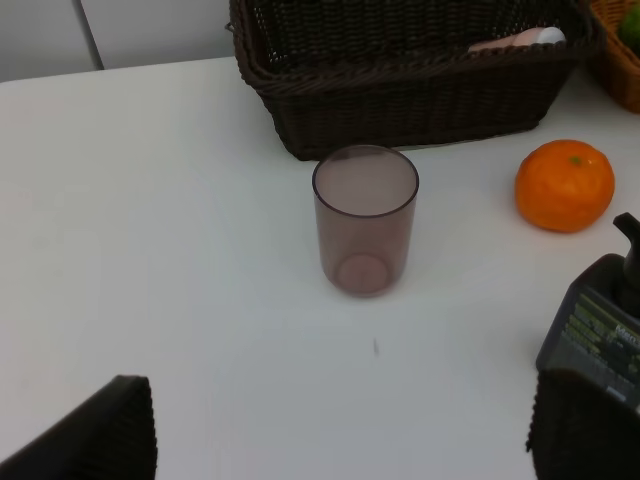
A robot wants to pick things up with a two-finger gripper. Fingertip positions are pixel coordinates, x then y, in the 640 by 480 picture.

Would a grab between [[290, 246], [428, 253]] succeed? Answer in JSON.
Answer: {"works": false, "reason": "slips"}

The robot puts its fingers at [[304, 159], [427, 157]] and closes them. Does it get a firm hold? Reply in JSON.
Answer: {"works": false, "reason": "misses"}

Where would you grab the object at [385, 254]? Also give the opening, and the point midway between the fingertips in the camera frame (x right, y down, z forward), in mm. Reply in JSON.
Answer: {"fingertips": [[298, 207], [430, 210]], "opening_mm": 90, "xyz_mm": [30, -19, 413]}

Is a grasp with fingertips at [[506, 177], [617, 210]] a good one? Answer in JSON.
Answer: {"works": true}

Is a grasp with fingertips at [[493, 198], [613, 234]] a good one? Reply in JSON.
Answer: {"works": false, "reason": "slips"}

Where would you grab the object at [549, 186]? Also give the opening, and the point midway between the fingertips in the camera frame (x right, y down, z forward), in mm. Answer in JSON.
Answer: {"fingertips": [[505, 172], [621, 207]], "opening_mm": 90, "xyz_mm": [192, -38, 488]}

